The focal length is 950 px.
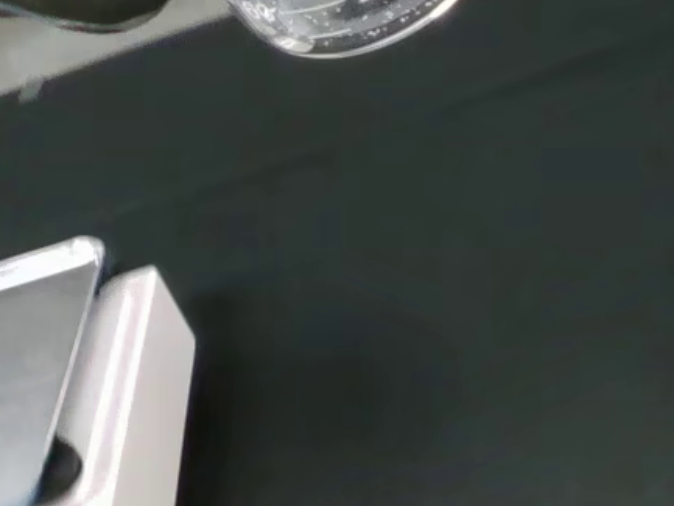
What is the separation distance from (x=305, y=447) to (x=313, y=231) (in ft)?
0.533

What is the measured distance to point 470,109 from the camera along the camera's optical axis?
593 mm

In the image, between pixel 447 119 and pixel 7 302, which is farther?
pixel 447 119

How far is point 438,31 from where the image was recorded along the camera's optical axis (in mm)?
703

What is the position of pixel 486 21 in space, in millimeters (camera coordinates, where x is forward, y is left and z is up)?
(690, -109, 170)

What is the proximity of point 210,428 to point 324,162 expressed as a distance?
218mm

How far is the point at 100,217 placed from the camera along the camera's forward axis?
63.8 cm

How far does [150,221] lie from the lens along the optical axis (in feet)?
2.007

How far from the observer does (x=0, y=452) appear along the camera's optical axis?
13.78 inches

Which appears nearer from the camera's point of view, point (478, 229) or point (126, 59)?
point (478, 229)

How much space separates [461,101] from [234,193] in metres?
0.157

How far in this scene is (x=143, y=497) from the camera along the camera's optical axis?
14.34 inches

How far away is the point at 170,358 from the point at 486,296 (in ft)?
0.491

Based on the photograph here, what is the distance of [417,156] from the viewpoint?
1.868ft

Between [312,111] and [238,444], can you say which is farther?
[312,111]

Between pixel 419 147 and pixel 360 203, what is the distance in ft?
0.195

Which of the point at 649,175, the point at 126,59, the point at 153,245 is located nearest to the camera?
the point at 649,175

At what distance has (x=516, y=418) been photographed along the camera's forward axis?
1.259ft

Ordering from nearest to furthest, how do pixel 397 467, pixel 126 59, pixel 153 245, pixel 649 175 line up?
pixel 397 467
pixel 649 175
pixel 153 245
pixel 126 59

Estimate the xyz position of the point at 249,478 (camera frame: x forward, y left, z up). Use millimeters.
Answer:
(405, 37, -95)

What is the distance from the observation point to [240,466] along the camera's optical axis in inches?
16.24

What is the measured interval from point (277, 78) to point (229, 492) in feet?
1.326

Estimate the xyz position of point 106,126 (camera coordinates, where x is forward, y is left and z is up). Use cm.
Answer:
(76.1, 18.4, 10.1)
